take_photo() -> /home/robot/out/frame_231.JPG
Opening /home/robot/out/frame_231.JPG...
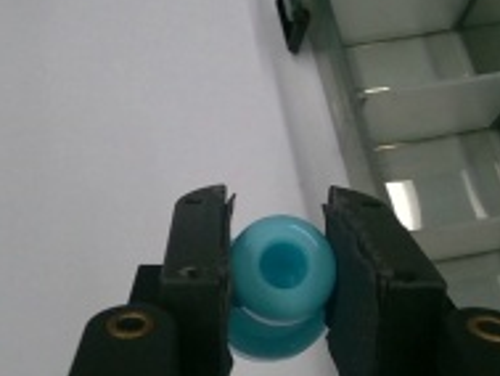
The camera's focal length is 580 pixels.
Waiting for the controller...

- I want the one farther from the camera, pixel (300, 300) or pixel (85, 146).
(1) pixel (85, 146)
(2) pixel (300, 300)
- 1
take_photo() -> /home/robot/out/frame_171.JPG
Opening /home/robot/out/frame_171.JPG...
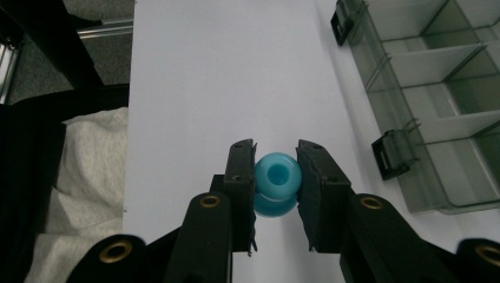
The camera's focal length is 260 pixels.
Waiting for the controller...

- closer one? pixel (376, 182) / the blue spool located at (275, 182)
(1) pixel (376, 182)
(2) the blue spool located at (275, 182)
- 2
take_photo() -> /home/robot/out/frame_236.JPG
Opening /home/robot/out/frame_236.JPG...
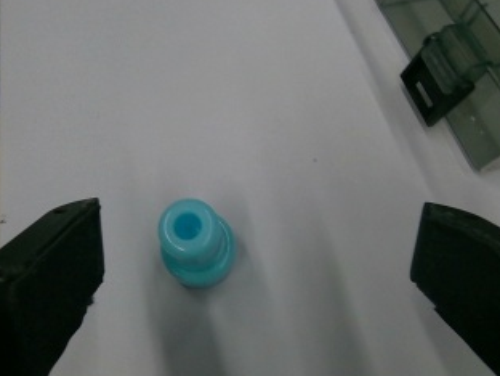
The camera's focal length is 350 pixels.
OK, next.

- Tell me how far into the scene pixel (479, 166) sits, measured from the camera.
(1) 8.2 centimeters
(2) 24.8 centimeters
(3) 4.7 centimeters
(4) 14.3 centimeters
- 4
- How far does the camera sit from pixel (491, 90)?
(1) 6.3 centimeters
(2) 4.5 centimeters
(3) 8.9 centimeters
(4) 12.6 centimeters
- 4
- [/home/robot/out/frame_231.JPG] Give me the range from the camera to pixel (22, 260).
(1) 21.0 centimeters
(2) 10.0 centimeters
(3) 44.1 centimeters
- 1
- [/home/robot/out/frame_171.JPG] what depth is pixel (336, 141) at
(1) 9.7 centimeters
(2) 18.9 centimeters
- 2
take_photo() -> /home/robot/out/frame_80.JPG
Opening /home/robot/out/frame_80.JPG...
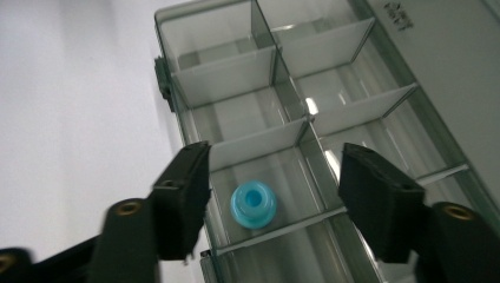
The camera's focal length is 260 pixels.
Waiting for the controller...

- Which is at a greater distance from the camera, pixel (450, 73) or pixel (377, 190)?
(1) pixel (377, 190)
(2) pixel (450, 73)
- 2
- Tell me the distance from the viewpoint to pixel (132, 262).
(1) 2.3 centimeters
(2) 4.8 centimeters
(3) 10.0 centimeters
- 2
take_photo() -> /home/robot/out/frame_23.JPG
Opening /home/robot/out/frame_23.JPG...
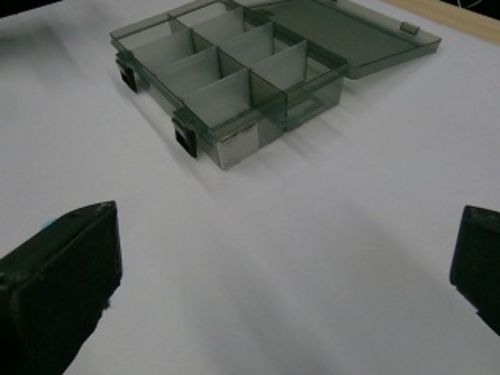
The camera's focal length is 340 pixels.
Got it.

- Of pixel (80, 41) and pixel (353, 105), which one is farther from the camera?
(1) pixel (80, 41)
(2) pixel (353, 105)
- 1
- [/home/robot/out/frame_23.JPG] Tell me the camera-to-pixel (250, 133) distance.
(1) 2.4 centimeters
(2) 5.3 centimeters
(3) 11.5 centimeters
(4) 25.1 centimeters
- 4
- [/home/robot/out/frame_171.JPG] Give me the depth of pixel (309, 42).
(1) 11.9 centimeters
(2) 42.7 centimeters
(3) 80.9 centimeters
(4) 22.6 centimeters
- 4
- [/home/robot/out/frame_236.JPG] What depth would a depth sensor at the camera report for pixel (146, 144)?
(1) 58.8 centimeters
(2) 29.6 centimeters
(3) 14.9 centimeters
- 3
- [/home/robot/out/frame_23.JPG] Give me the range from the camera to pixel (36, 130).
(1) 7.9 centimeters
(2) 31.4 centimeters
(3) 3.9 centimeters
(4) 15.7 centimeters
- 2
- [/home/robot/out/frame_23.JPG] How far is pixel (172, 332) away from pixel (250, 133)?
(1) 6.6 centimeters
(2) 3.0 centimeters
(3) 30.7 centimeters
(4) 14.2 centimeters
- 4
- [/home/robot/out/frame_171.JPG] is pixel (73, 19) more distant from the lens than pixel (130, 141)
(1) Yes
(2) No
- 1
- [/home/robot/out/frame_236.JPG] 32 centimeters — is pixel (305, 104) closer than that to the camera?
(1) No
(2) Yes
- 2
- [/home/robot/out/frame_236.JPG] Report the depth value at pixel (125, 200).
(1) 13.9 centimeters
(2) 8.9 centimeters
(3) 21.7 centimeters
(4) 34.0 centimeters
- 1
